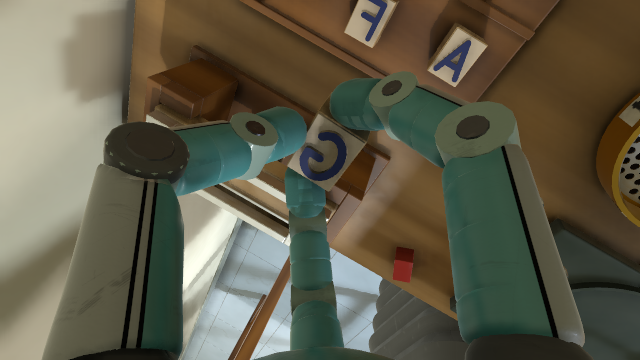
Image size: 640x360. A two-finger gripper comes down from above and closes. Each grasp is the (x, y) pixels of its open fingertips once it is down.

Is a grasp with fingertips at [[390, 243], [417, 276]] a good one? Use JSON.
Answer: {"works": true}

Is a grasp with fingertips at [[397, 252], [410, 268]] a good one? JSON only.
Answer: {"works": false, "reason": "too_narrow"}

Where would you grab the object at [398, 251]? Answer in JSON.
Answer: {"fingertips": [[384, 256], [423, 264]]}

